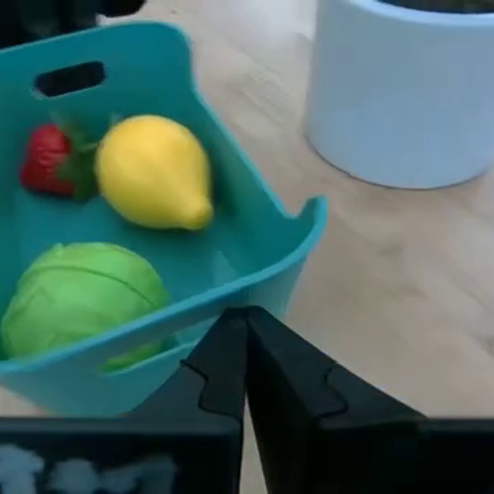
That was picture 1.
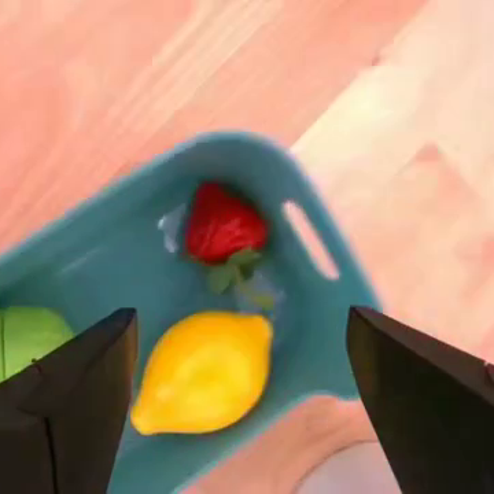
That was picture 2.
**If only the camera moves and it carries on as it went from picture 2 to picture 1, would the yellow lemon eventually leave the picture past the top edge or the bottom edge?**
the top edge

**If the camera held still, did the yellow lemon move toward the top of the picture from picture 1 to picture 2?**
no

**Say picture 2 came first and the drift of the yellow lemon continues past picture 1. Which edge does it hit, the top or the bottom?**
the top

